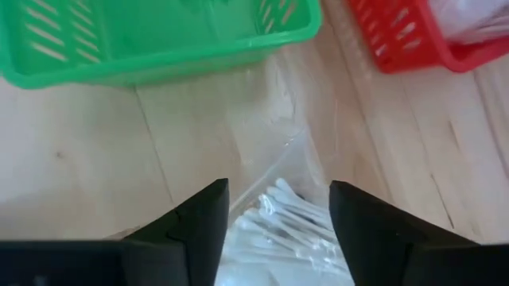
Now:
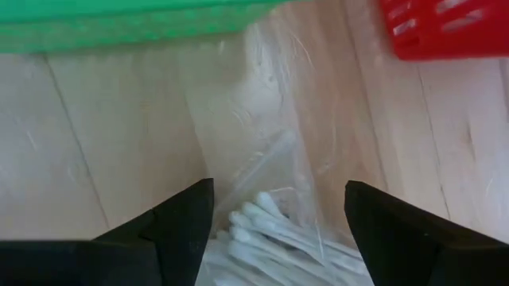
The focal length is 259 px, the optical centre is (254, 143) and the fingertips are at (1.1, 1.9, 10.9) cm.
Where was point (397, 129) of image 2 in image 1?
[387, 127]
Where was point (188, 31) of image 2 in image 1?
[226, 65]
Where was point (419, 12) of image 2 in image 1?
[387, 38]
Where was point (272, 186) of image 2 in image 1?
[291, 172]
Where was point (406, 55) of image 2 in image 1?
[386, 70]
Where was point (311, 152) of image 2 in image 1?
[318, 146]
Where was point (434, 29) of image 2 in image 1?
[398, 50]
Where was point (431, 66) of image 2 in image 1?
[412, 77]
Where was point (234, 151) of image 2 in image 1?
[261, 148]
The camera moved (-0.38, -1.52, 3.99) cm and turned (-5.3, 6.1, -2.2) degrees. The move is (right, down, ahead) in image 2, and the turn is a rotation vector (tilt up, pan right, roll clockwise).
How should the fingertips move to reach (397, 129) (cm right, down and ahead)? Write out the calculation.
Same point in image 1: (387, 127)
Lens distortion: small
With the camera's turn undone = (387, 127) rotated by (5.3, -6.1, 2.2) degrees = (356, 108)
Disparity in x = 356 - 397 = -41 px
Pixels from centre = 356 - 254 = 102 px
Depth = (focal length × move right - pixels from centre × move ahead) / disparity = (259 × (-0.38) - 102 × 3.99) / (-41) = (-98.42 - 406.98) / (-41) = -505.4 / (-41) = 12.3 cm
Right of the camera = (x - centre x) × depth / focal length = (397 - 254) × 12.3 / 259 = 6.8 cm
Down from the camera = (y - centre y) × depth / focal length = (129 - 143) × 12.3 / 259 = -0.7 cm
Offset = (right, down, depth) - fingertips = (6.8, -0.7, 12.3) - (1.1, 1.9, 10.9) = (5.7, -2.6, 1.4) cm
Would the fingertips close on that exact spot? no
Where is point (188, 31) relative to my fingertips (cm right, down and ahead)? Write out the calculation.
Same point in image 1: (226, 65)
Lens distortion: small
With the camera's turn undone = (226, 65) rotated by (5.3, -6.1, 2.2) degrees = (200, 35)
Disparity in x = 200 - 188 = 12 px
Pixels from centre = 200 - 254 = -54 px
Depth = (focal length × move right - pixels from centre × move ahead) / disparity = (259 × (-0.38) - (-54) × 3.99) / 12 = (-98.42 - (-215.46)) / 12 = 117.04 / 12 = 9.8 cm
Right of the camera = (x - centre x) × depth / focal length = (188 - 254) × 9.8 / 259 = -2.5 cm
Down from the camera = (y - centre y) × depth / focal length = (31 - 143) × 9.8 / 259 = -4.2 cm
Offset = (right, down, depth) - fingertips = (-2.5, -4.2, 9.8) - (1.1, 1.9, 10.9) = (-3.6, -6.1, -1.1) cm
Would the fingertips close on that exact spot? no
